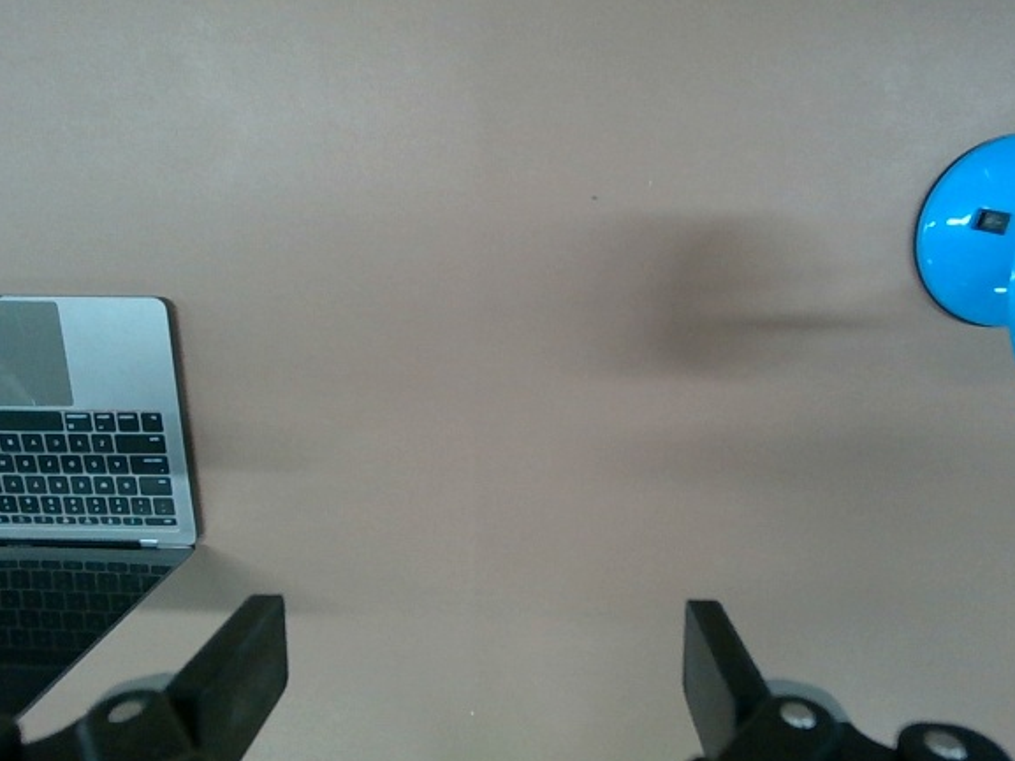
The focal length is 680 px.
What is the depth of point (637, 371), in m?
0.536
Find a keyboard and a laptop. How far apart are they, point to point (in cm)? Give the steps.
Keyboard: at (44, 468), depth ~ 55.4 cm
Laptop: at (83, 521), depth ~ 56.6 cm
Offset across the image ~ 5.2 cm
Depth offset = 56.6 - 55.4 = 1.2 cm
Distance = sqrt(offset across the image**2 + depth offset**2) = sqrt(5.2**2 + 1.2**2) = 5.3 cm
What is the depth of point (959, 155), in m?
0.494
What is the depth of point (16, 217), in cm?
51.2
